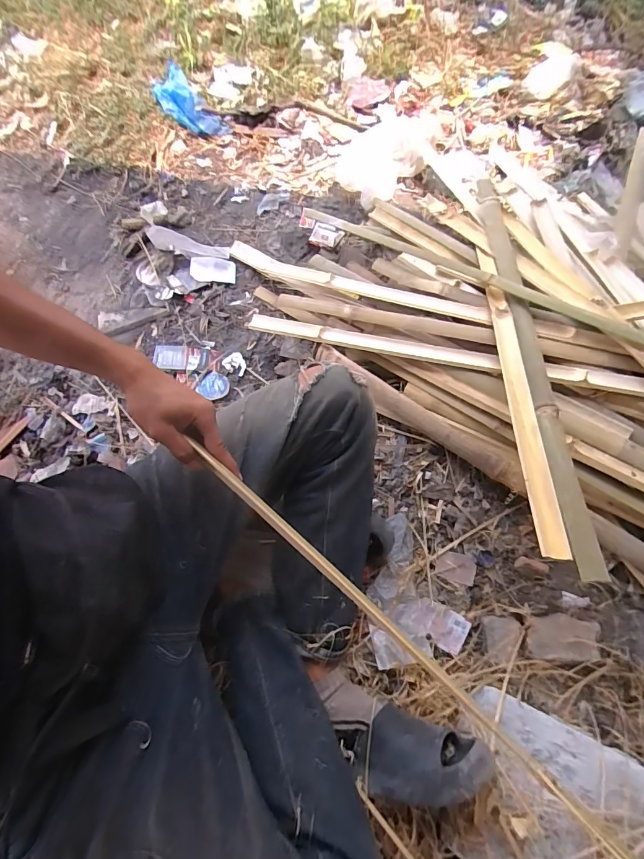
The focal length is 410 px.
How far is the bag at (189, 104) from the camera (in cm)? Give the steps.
Opposite edges: (169, 61), (228, 133)
Real size ~ 26.2 cm
Size in pixels = sqrt((228 - 169)**2 + (133 - 61)**2) = 93 px
Distance = focal length * real size / size in pixels = 410 * 26.2 / 93 = 115.5 cm
